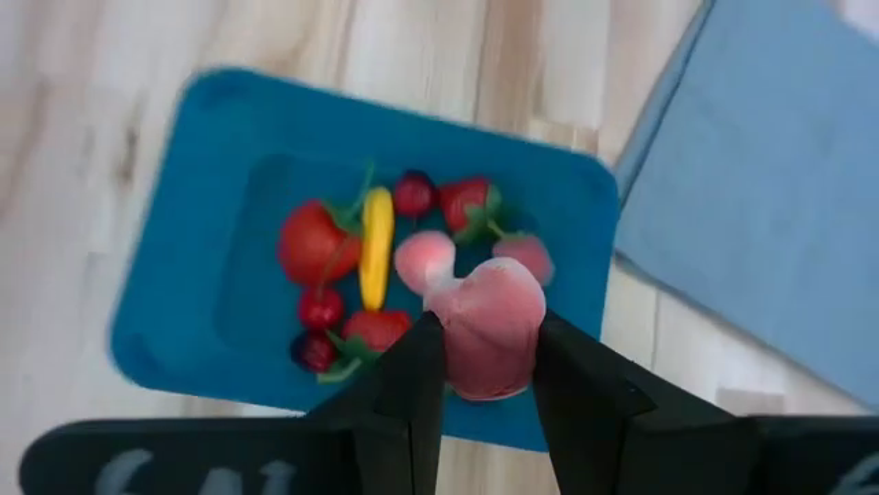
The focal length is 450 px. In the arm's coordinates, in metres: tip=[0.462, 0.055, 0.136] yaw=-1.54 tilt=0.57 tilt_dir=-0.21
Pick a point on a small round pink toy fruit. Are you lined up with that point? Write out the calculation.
Small round pink toy fruit: at (426, 252)
Where the gripper would land: (485, 329)
Offset right in the image ~ -0.004 m
Offset up in the image ~ 0.039 m
Image right, in the arm's axes = (cos(yaw), sin(yaw)) = (cos(-1.54), sin(-1.54)) = (0.031, -1.000)
Image up, in the arm's axes = (-sin(yaw), cos(yaw)) = (1.000, 0.031)
Move = offset right * image right + offset up * image up = -0.004 * (0.031, -1.000) + 0.039 * (1.000, 0.031) = (0.039, 0.005) m
New position = tip + move = (0.462, 0.055) + (0.039, 0.005) = (0.501, 0.060) m
Length of the move = sqrt(0.039**2 + 0.005**2) = 0.039 m
Lined up (within 0.02 m)? 0.039 >= 0.02, so no
